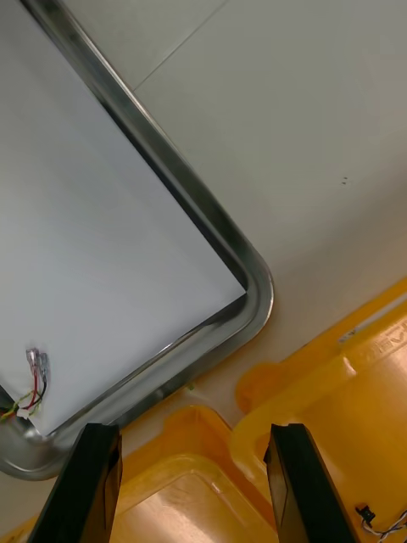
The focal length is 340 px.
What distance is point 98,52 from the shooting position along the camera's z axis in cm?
20.4

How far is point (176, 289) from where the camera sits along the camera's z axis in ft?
0.817

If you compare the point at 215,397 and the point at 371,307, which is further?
the point at 215,397

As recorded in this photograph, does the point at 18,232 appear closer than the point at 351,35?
No

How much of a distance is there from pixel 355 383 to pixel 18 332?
268 millimetres

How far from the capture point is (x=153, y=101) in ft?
0.747

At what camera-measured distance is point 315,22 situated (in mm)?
212

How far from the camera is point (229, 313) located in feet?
0.786

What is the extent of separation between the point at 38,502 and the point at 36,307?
0.612 ft

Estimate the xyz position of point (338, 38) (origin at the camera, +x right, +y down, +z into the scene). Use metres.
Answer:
(0.092, -0.150, 0.213)

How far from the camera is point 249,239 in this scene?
242 millimetres

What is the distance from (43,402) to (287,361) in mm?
201

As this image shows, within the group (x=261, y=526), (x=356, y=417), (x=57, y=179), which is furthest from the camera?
(x=356, y=417)

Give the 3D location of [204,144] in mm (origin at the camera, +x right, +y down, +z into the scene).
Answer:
(6, -88, 231)

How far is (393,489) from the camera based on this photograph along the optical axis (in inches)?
10.60

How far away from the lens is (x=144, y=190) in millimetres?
237

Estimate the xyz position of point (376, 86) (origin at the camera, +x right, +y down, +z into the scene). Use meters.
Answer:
(0.118, -0.121, 0.217)

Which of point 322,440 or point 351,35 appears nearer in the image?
point 351,35

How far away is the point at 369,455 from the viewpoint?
0.871 feet

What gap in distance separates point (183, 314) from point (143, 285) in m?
0.037

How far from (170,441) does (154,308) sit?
0.098 metres

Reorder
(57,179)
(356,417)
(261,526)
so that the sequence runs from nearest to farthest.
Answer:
1. (261,526)
2. (57,179)
3. (356,417)

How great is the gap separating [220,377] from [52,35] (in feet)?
0.878
